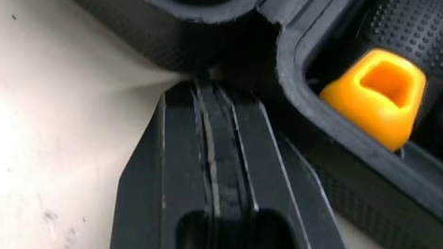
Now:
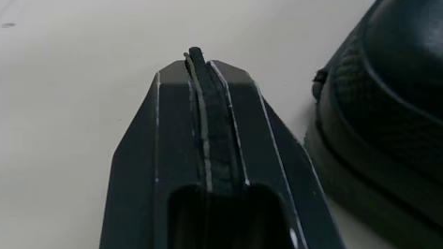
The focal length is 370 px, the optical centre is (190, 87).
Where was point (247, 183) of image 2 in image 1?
on the gripper
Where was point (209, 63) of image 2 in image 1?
on the gripper
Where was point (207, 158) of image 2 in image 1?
on the gripper
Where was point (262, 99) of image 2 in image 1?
on the gripper
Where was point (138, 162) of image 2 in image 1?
on the gripper
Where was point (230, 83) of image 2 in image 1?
on the gripper
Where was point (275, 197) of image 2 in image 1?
on the gripper
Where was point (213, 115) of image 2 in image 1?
on the gripper
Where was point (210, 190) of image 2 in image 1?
on the gripper
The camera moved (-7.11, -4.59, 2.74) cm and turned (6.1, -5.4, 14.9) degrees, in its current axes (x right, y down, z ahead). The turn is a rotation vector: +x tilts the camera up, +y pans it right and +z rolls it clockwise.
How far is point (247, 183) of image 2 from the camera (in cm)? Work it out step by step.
In image 1: it moves with the camera, so can't triangulate
Estimated depth ≈ 5.6 cm
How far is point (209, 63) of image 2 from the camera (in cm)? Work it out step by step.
In image 1: it moves with the camera, so can't triangulate
Estimated depth ≈ 8.4 cm
